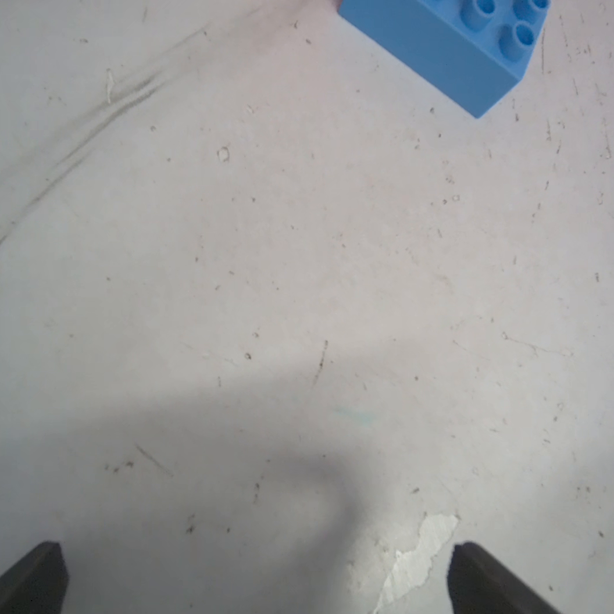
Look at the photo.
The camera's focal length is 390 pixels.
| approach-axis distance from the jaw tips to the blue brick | 9.2 centimeters |
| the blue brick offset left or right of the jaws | right: 6.5 centimeters |
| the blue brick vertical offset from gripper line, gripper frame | up: 11.2 centimeters |
